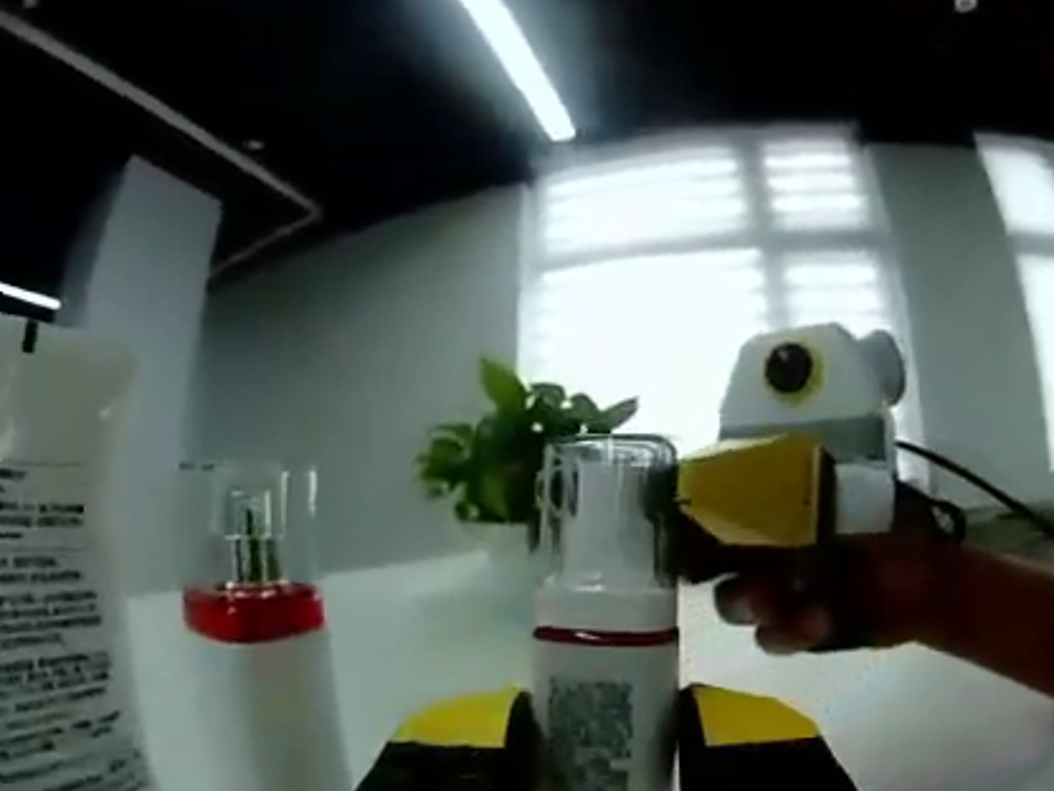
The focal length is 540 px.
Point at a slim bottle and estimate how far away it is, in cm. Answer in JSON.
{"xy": [604, 779], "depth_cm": 8.9}
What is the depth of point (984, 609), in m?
0.204
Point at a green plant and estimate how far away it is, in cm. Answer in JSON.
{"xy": [520, 455], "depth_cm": 74.6}
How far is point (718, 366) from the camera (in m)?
2.247
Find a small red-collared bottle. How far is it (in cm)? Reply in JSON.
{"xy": [257, 589], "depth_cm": 12.0}
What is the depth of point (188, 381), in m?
2.077
